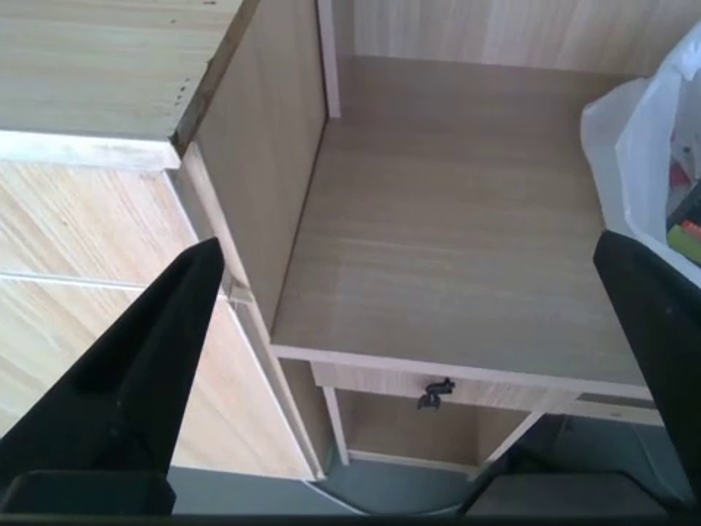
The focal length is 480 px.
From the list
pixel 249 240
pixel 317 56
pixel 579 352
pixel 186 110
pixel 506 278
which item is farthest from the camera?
pixel 317 56

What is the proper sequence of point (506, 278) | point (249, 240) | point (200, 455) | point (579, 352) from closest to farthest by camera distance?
point (249, 240)
point (579, 352)
point (506, 278)
point (200, 455)

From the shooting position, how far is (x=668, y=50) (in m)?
0.641

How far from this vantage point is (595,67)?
677 millimetres

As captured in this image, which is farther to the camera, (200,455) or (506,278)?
(200,455)

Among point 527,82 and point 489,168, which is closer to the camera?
point 489,168

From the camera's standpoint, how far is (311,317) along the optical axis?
472 millimetres

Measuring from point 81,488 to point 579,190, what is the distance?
1.943 feet

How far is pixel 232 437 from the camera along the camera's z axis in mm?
737

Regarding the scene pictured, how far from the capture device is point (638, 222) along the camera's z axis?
43.5 cm

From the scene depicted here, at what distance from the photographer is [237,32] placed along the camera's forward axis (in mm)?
307

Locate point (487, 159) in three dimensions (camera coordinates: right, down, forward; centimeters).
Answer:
(16.6, -12.5, 59.3)

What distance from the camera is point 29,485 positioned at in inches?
2.58

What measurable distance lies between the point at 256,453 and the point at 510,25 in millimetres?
754

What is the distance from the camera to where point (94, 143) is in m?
0.244

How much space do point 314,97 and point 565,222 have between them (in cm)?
31.3

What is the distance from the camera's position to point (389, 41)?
27.25 inches

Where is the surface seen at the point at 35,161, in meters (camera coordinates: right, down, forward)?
(-0.167, -0.054, 0.261)

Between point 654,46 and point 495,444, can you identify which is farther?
point 495,444

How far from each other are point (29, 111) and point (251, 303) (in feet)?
0.662

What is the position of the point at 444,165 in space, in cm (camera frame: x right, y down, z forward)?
(11.4, -11.7, 58.8)

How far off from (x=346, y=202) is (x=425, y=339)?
188mm

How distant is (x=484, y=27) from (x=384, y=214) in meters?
0.319
